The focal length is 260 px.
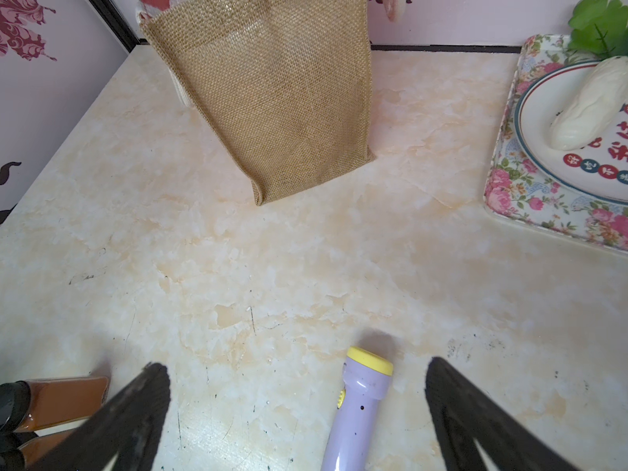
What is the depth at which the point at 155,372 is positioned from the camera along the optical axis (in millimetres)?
87

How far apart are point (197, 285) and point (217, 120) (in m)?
0.216

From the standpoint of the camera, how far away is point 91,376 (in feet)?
1.061

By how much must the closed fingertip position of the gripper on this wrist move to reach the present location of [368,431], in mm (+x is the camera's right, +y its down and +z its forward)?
(55, 121, 156)

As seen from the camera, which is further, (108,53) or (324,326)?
(108,53)

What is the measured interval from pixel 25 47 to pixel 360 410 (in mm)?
869

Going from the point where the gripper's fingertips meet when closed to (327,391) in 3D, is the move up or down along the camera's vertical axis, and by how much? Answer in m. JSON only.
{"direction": "down", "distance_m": 0.113}

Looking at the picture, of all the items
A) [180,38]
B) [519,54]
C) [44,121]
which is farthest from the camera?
[44,121]

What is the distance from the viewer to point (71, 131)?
0.606m

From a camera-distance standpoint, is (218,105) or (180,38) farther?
(218,105)

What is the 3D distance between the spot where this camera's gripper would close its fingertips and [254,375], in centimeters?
25.3

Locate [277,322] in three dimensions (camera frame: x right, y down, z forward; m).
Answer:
(-0.047, 0.101, 0.334)

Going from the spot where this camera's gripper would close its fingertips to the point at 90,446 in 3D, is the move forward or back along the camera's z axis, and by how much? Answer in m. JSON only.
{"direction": "back", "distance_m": 0.036}

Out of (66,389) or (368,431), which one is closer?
(368,431)

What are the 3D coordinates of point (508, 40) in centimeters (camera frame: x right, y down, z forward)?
(32.1, -30.2, 44.9)

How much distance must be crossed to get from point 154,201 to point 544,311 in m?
0.555

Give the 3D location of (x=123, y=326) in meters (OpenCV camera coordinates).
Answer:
(-0.275, 0.122, 0.366)

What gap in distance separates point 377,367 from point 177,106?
22.40 inches

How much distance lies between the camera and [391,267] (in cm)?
33.5

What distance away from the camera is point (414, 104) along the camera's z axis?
419 mm

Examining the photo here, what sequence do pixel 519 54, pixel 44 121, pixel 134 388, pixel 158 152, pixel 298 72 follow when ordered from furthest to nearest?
pixel 44 121 > pixel 158 152 > pixel 519 54 > pixel 298 72 > pixel 134 388

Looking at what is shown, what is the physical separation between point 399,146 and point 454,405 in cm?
36.5

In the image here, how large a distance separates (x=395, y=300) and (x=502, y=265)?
0.125 meters

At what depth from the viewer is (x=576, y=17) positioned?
374 mm

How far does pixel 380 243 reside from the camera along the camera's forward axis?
1.145 ft

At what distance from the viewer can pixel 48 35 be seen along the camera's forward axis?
0.528 m

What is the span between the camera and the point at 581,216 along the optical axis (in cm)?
31.8
